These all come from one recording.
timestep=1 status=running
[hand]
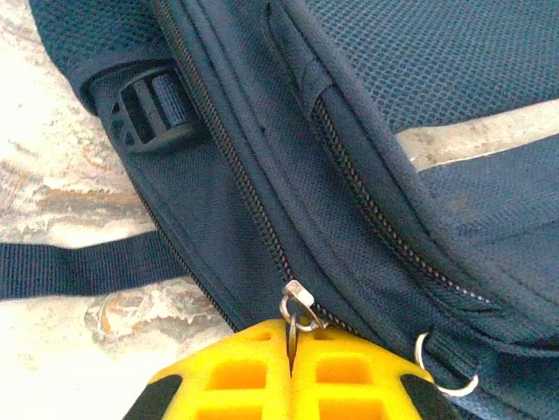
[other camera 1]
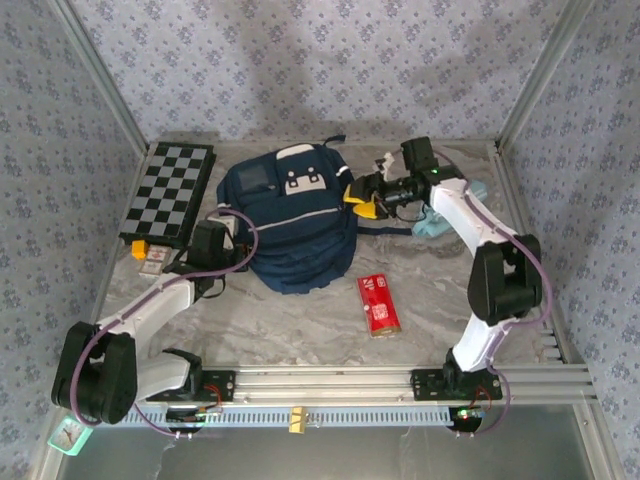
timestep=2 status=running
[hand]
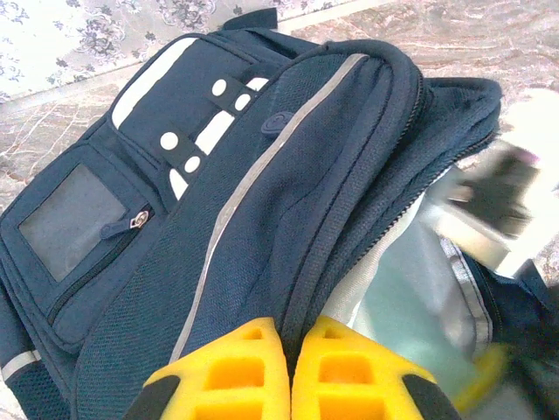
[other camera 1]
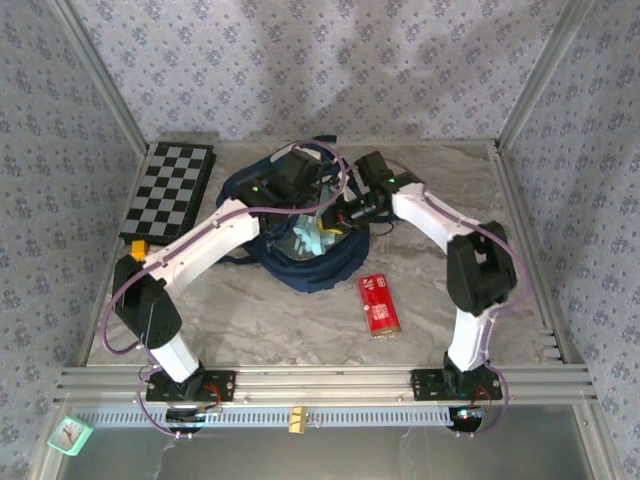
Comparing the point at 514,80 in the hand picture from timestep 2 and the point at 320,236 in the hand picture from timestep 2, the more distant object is the point at 514,80 in the hand picture from timestep 2.
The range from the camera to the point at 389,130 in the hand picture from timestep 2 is 0.084m.
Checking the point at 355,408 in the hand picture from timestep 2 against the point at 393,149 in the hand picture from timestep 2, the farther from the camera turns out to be the point at 393,149 in the hand picture from timestep 2.
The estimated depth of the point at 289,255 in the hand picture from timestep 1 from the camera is 0.087m.
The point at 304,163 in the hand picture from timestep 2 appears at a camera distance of 0.114m.
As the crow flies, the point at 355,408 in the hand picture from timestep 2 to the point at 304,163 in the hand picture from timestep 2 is 0.075m.
